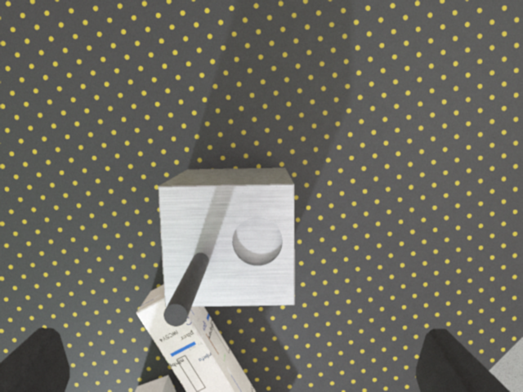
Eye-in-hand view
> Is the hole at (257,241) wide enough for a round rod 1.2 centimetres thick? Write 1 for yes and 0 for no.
1
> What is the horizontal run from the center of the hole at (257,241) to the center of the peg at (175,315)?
around 2.8 centimetres
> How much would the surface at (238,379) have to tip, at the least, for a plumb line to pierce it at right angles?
around 90°
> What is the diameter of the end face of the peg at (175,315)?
around 0.8 centimetres
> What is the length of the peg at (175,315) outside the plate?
around 5.7 centimetres
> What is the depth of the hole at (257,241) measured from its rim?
around 0.4 centimetres
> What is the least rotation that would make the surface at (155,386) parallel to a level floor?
around 90°
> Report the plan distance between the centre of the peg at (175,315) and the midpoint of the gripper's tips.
around 2.5 centimetres
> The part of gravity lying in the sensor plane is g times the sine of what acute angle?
around 9°
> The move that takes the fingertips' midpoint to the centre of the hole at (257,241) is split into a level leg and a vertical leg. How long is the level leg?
around 0.4 centimetres
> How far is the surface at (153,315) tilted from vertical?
around 90°
